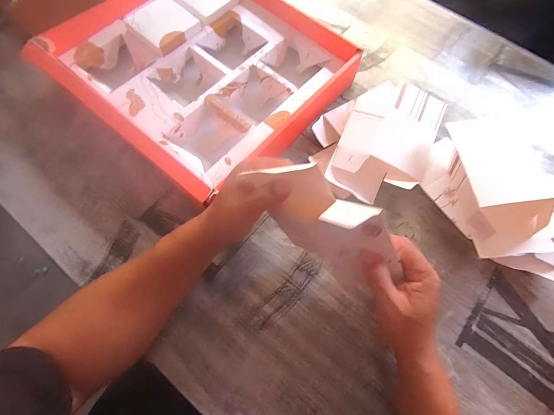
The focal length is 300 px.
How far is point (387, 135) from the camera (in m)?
0.415
